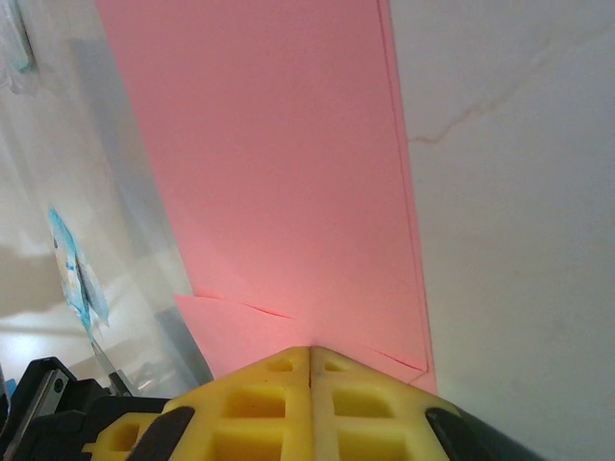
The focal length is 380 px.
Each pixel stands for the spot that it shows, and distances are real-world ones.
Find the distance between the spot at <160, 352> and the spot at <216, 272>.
~166 mm

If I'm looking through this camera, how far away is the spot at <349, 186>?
~65 mm

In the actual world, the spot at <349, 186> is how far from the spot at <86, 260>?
~397 mm

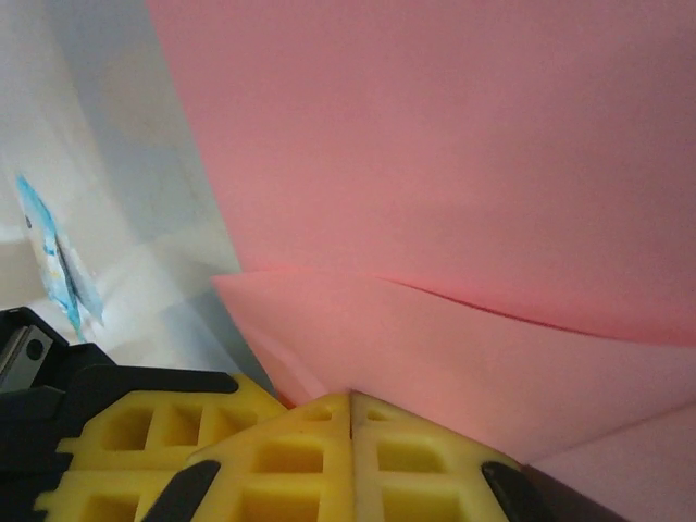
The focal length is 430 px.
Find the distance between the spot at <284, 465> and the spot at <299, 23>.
~72 mm

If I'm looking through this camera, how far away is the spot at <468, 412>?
~69 mm

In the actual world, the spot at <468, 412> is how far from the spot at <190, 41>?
~89 mm

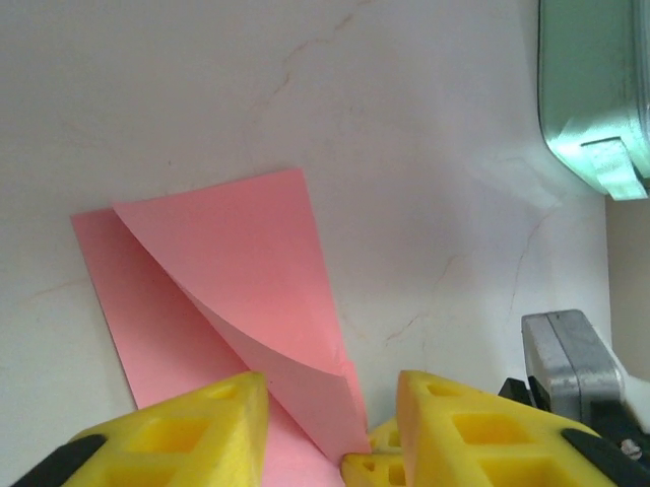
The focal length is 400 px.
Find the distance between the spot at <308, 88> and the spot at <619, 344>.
~623 mm

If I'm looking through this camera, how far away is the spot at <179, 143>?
~154 mm

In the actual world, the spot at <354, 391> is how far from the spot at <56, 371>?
~138 mm

